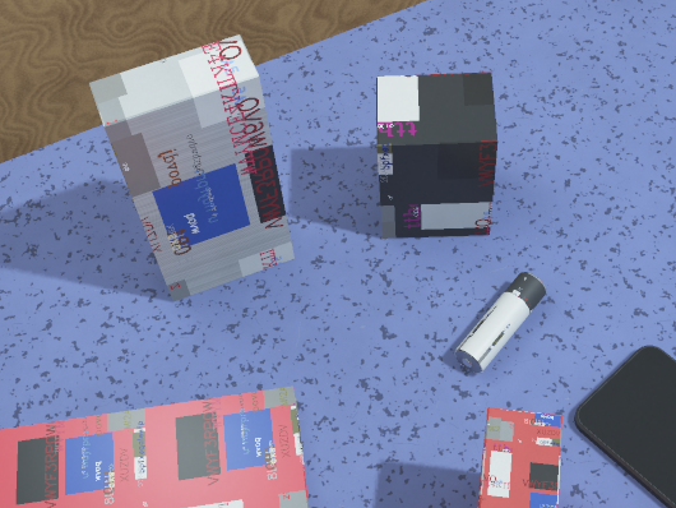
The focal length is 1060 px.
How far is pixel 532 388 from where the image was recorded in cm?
64.5

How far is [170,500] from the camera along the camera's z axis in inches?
23.78

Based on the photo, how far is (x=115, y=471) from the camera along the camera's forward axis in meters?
0.616

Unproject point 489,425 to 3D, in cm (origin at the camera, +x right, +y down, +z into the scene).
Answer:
(7.6, 8.6, 53.2)

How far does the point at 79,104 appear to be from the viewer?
1.020 metres

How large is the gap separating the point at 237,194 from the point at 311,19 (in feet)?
1.565

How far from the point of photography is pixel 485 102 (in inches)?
25.25

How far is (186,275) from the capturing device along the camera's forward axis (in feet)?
2.224

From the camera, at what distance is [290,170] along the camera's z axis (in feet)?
2.459

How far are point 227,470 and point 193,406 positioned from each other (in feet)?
0.154

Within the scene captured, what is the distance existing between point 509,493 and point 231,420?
18.8 cm

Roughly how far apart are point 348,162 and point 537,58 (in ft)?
0.549

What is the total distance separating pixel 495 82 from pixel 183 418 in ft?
1.112

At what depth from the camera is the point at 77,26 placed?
948 mm

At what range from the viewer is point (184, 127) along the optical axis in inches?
22.45

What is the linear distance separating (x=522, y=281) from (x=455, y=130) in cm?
10.5

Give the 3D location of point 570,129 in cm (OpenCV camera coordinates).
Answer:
(16.4, -8.8, 75.2)

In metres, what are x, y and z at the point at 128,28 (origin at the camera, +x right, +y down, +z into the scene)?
(-0.191, -0.205, 0.975)
